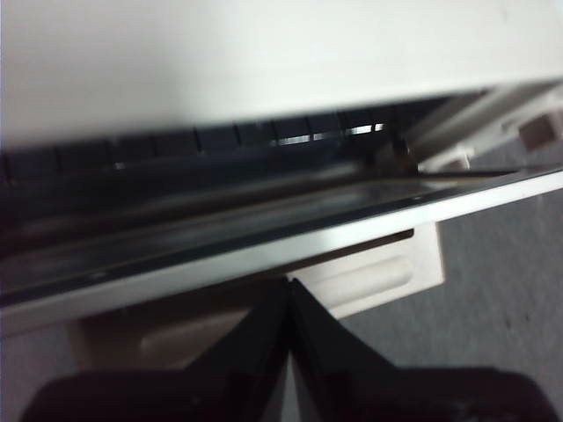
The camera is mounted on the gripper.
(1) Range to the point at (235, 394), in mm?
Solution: ~62 mm.
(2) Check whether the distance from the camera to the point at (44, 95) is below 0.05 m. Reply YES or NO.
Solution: NO.
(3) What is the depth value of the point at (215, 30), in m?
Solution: ~0.102 m.
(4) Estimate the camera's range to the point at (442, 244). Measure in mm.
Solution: ~353 mm.
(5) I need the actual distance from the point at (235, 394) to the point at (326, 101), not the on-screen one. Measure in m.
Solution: ~0.077 m.
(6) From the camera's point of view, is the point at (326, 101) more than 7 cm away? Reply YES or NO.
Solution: YES.
